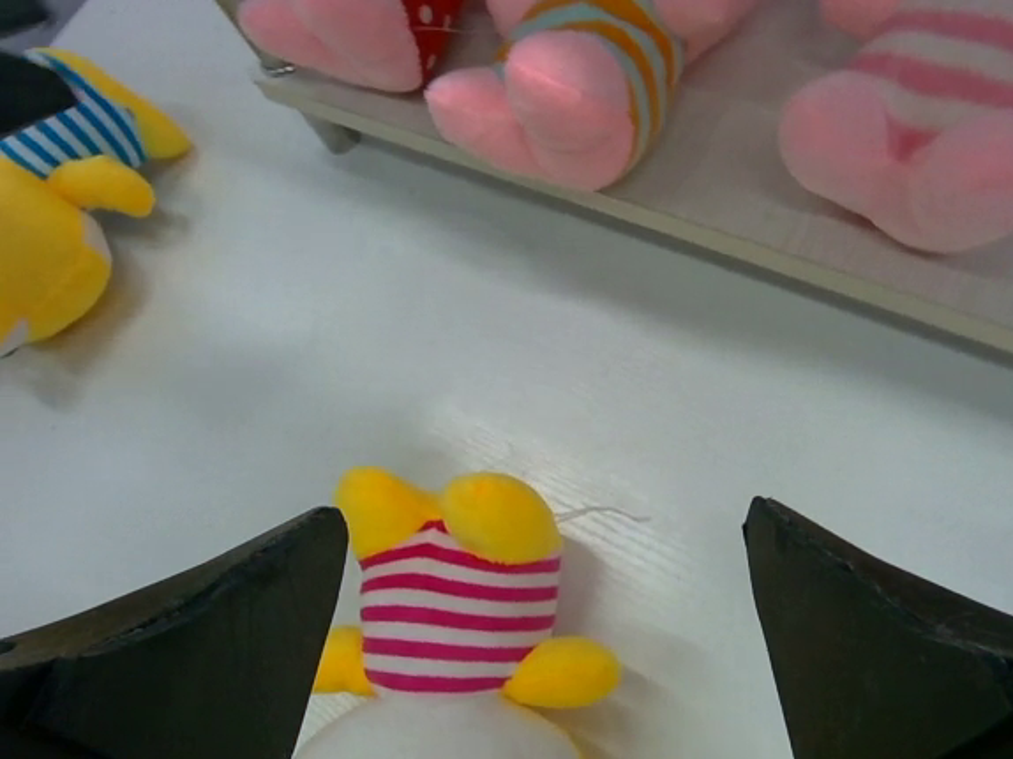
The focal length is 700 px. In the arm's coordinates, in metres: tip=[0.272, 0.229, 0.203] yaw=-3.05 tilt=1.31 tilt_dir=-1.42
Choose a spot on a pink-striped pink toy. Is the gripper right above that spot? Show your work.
Pink-striped pink toy: at (939, 136)
Going straight down, the gripper lands at: (646, 634)
Gap right in the picture: about 0.117 m
Gap up in the picture: about 0.128 m
Picture right, in the arm's axes = (cos(yaw), sin(yaw)) = (cos(-3.05), sin(-3.05)) = (-0.996, -0.091)
Picture up, in the arm's axes = (-sin(yaw), cos(yaw)) = (0.091, -0.996)
Move = gap right * picture right + gap up * picture up = 0.117 * (-0.996, -0.091) + 0.128 * (0.091, -0.996) = (-0.105, -0.138) m
Goal = tip + move = (0.272, 0.229) + (-0.105, -0.138) = (0.167, 0.091) m
Length of the move = sqrt((-0.105)^2 + (-0.138)^2) = 0.173 m
Lined up (within 0.02 m)? 0.173 >= 0.02, so no
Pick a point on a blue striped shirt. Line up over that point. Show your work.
Blue striped shirt: at (96, 127)
Going straight down, the gripper lands at: (646, 634)
Gap right in the picture: about -0.302 m
Gap up in the picture: about 0.294 m
Picture right, in the arm's axes = (cos(yaw), sin(yaw)) = (cos(-3.05), sin(-3.05)) = (-0.996, -0.091)
Picture up, in the arm's axes = (-sin(yaw), cos(yaw)) = (0.091, -0.996)
Move = gap right * picture right + gap up * picture up = -0.302 * (-0.996, -0.091) + 0.294 * (0.091, -0.996) = (0.328, -0.265) m
Goal = tip + move = (0.272, 0.229) + (0.328, -0.265) = (0.600, -0.036) m
Length of the move = sqrt(0.328^2 + (-0.265)^2) = 0.422 m
Lined up before moving (within 0.02 m)? 0.422 >= 0.02, so no
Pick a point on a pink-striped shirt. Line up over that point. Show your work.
Pink-striped shirt: at (452, 618)
Going straight down, the gripper lands at: (646, 634)
Gap right in the picture: about -0.064 m
Gap up in the picture: about 0.000 m
Picture right, in the arm's axes = (cos(yaw), sin(yaw)) = (cos(-3.05), sin(-3.05)) = (-0.996, -0.091)
Picture up, in the arm's axes = (-sin(yaw), cos(yaw)) = (0.091, -0.996)
Move = gap right * picture right + gap up * picture up = -0.064 * (-0.996, -0.091) + 0.000 * (0.091, -0.996) = (0.064, 0.006) m
Goal = tip + move = (0.272, 0.229) + (0.064, 0.006) = (0.336, 0.235) m
Length of the move = sqrt(0.064^2 + 0.006^2) = 0.064 m
Lined up before moving (within 0.02 m)? 0.064 >= 0.02, so no
